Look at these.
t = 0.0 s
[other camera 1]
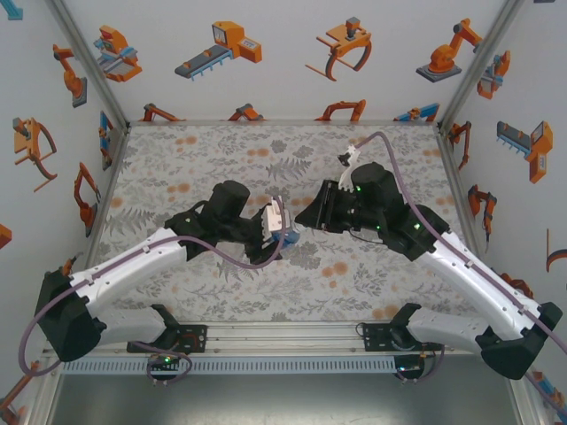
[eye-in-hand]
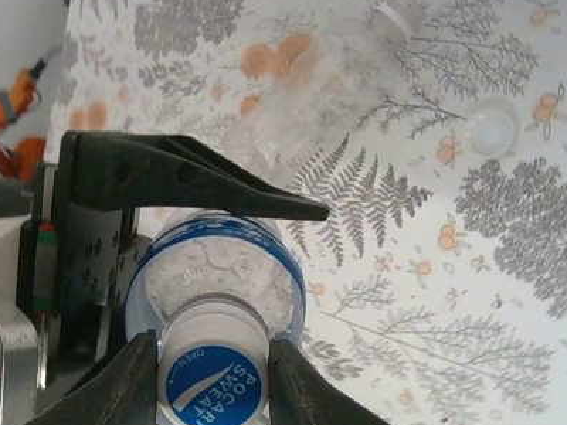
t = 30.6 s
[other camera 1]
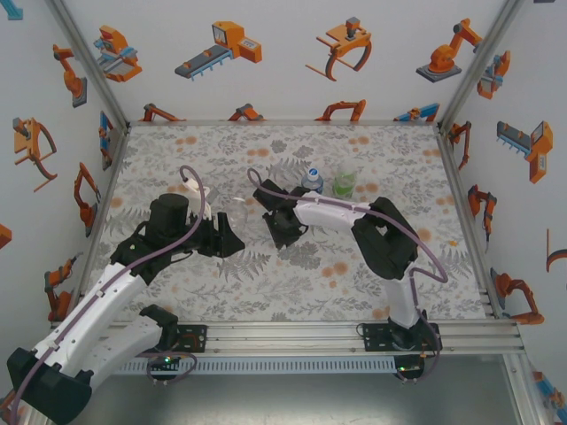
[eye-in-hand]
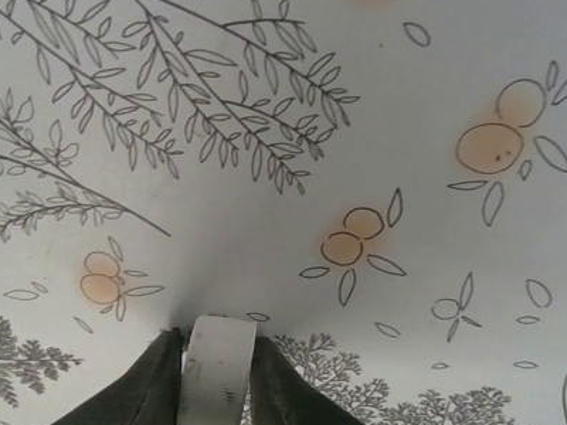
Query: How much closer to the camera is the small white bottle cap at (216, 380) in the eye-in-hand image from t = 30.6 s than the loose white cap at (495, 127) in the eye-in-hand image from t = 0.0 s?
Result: 0.213 meters
